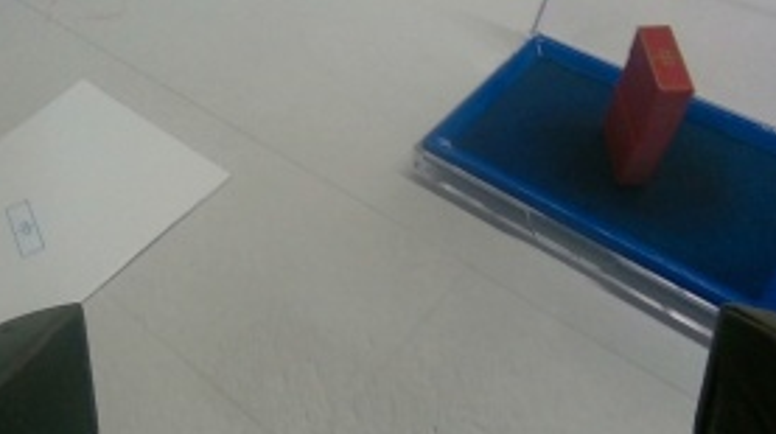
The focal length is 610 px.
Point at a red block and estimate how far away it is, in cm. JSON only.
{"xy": [654, 91], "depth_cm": 18.9}
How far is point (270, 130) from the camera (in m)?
0.269
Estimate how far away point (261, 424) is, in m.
0.196
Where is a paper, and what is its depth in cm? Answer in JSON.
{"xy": [32, 225], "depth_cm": 25.0}
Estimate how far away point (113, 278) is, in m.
0.232
